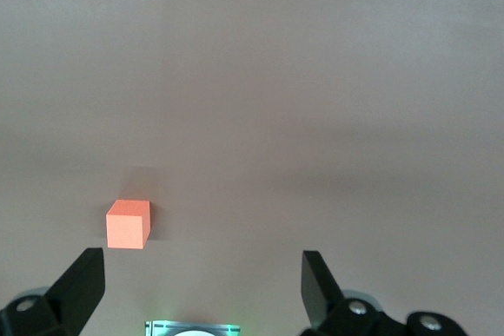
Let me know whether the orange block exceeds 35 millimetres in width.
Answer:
Yes
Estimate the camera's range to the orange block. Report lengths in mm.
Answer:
~556 millimetres
